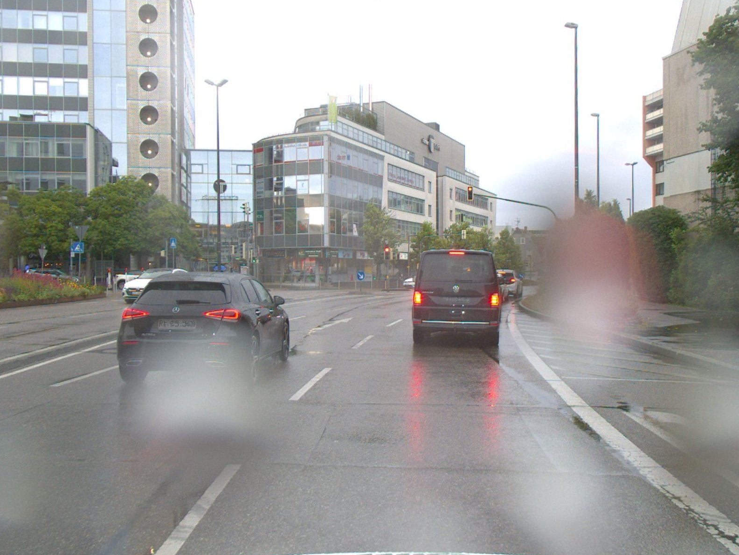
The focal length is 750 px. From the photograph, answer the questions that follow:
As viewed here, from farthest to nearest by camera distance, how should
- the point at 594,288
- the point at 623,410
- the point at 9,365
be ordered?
the point at 594,288 > the point at 9,365 > the point at 623,410

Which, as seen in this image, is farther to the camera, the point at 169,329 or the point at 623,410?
the point at 169,329

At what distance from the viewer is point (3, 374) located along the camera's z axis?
429 inches

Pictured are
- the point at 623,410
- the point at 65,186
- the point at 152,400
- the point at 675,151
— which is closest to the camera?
the point at 623,410

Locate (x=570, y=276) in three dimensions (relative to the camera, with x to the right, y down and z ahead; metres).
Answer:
(6.27, -0.04, 23.38)

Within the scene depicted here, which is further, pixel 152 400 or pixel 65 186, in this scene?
pixel 65 186

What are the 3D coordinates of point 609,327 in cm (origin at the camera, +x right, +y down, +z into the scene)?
(605, 120, 1897)

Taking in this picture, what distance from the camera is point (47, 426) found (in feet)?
24.0

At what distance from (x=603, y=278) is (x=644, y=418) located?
14985 millimetres

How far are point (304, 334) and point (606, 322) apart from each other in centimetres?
815

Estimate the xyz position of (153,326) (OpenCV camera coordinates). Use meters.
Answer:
(-2.65, 0.57, 9.27)

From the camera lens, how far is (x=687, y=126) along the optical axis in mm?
34080

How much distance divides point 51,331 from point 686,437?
48.0 ft

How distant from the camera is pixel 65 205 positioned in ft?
248

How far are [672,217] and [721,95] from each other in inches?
401

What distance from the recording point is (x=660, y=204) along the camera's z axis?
33.4m

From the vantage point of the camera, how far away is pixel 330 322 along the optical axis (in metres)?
21.4

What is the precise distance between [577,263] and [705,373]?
11324 mm

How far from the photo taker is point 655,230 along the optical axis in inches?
1285

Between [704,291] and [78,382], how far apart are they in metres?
24.4

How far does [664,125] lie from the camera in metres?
35.8

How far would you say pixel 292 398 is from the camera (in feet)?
29.2
